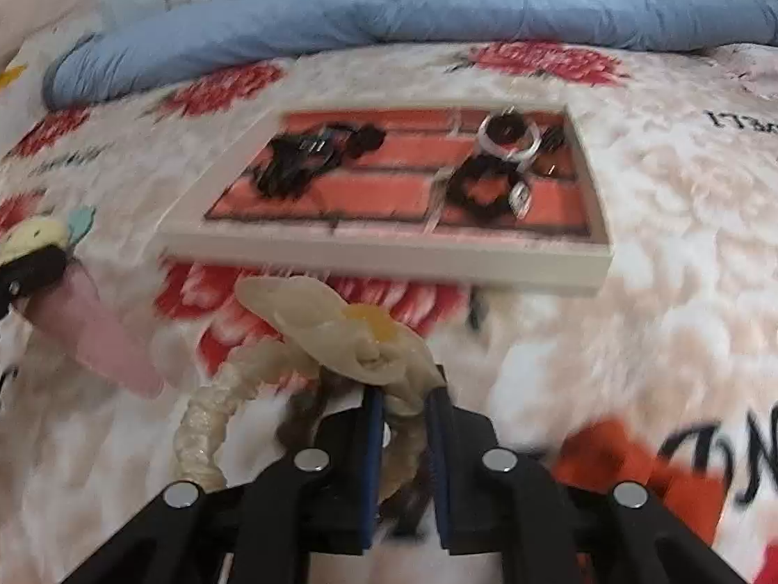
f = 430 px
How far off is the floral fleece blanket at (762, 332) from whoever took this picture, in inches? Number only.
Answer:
7.9
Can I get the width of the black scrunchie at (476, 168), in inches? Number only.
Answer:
1.9
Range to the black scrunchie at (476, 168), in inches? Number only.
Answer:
13.0
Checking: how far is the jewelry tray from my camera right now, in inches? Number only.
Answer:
13.0
